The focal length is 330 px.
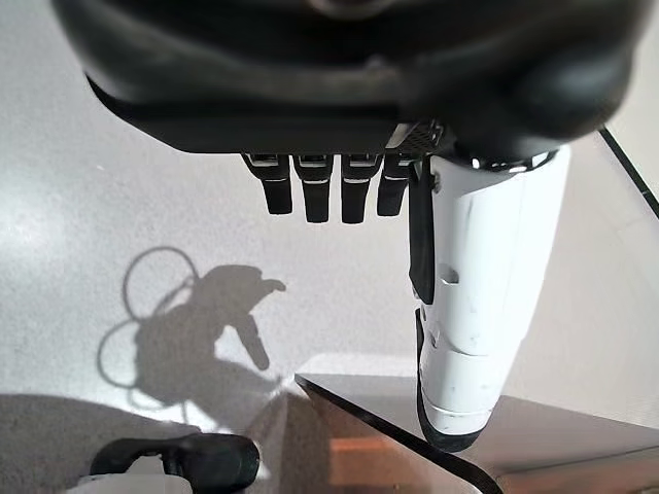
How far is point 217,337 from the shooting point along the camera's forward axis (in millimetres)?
532

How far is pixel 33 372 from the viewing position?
1.398ft

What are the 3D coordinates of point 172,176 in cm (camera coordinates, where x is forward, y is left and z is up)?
(59.5, 29.6, 11.9)

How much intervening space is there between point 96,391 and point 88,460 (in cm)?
8.0

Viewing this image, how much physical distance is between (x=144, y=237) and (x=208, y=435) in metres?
0.317

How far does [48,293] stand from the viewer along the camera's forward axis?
463mm

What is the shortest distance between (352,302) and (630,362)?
0.842m

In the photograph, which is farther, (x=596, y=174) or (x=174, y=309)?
(x=596, y=174)

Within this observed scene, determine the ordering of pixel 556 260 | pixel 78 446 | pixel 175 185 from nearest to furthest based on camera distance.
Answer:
pixel 78 446 → pixel 175 185 → pixel 556 260

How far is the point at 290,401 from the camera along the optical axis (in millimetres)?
541

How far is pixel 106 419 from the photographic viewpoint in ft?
1.438

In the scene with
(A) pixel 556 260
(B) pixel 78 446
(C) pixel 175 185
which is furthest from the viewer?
(A) pixel 556 260

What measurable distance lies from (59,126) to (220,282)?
36.9 cm

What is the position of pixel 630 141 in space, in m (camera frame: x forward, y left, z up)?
(1.133, -0.997, 0.348)

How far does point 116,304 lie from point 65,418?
0.497 ft

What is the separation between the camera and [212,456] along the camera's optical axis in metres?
0.422

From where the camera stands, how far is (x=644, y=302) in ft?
3.374

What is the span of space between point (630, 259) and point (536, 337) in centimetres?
56.7

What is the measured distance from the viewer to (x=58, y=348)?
445 millimetres

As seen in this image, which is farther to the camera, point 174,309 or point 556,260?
point 556,260

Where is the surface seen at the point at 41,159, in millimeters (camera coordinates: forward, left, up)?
(519, 464, 132)

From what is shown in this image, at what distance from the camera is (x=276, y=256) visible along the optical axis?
0.623 metres
